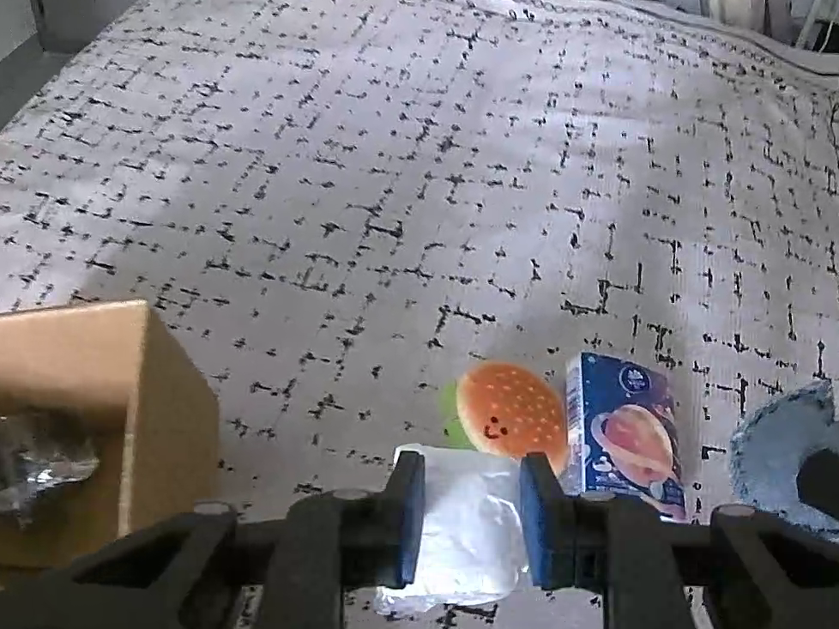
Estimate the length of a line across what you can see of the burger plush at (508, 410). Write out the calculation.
Actual size ≈ 4.9 cm
Edges: (455, 396), (567, 427)
Size in pixels = √((567 − 455)² + (427 − 396)²) = 116 px
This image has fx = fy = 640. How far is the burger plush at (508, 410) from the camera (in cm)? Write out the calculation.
Depth = focal length × actual size ÷ size in pixels = 640 × 4.9 ÷ 116 = 27.0 cm
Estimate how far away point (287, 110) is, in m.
0.44
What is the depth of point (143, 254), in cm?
34.0
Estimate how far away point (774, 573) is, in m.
0.07
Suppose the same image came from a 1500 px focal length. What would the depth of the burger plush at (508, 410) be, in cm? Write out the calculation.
Depth = focal length × actual size ÷ size in pixels = 1500 × 4.9 ÷ 116 = 63.4 cm
